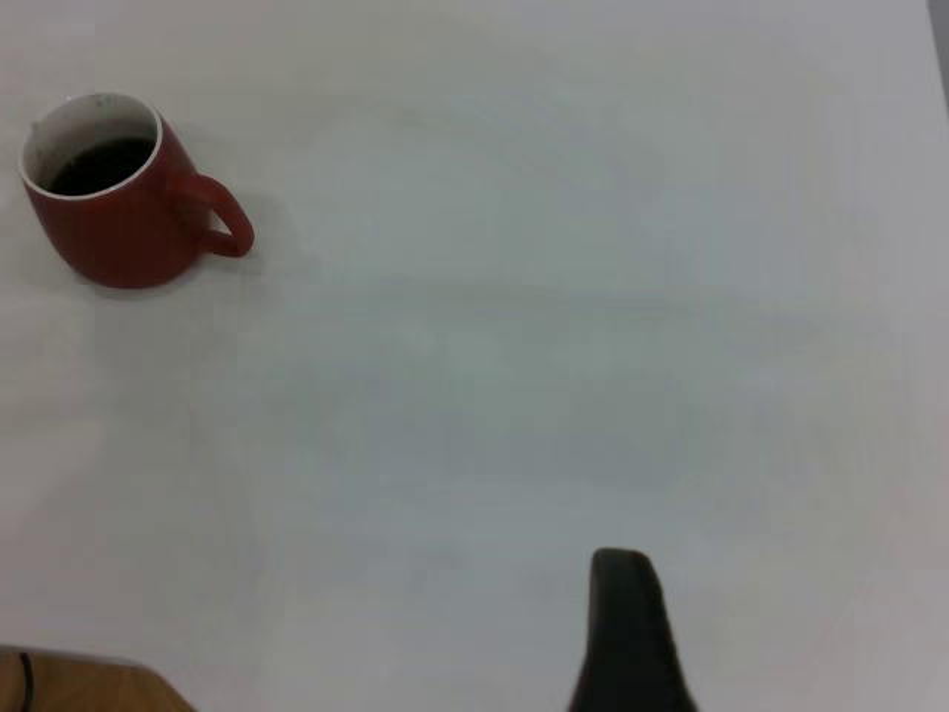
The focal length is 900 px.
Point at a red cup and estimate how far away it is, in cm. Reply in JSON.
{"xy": [119, 208], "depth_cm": 50.4}
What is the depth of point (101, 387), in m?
0.533
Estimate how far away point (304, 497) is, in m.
0.500
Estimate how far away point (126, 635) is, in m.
0.462
